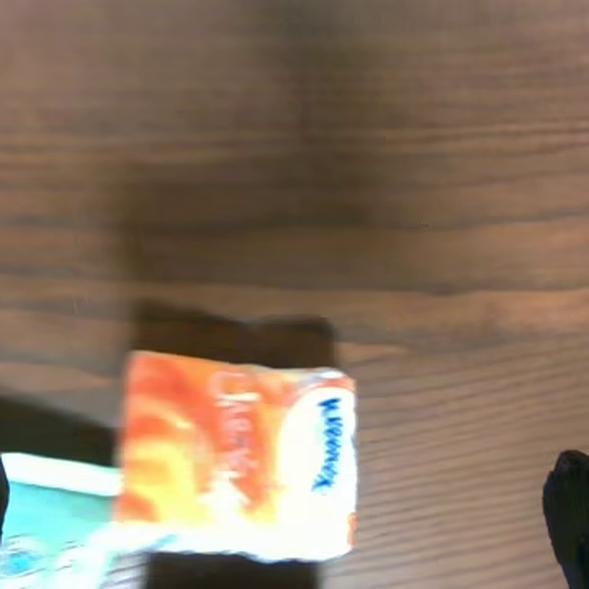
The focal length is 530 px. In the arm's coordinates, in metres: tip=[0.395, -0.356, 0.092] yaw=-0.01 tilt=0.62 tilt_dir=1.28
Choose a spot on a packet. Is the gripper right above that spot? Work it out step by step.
Packet: pixel (239, 465)
Spot straight below the gripper: (241, 438)
Error right in the picture: about 0.000 m
Error up in the picture: about -0.007 m
Picture right, in the arm's axes = (cos(yaw), sin(yaw)) = (cos(-0.01), sin(-0.01)) = (1.000, -0.010)
Picture up, in the arm's axes = (-sin(yaw), cos(yaw)) = (0.010, 1.000)
Move = error right * picture right + error up * picture up = 0.000 * (1.000, -0.010) + (-0.007) * (0.010, 1.000) = (0.000, -0.007) m
New position = tip + move = (0.395, -0.356) + (0.000, -0.007) = (0.395, -0.363) m
Distance to move = sqrt(0.000^2 + (-0.007)^2) = 0.007 m
Lined up (within 0.02 m)? 0.007 < 0.02, so yes
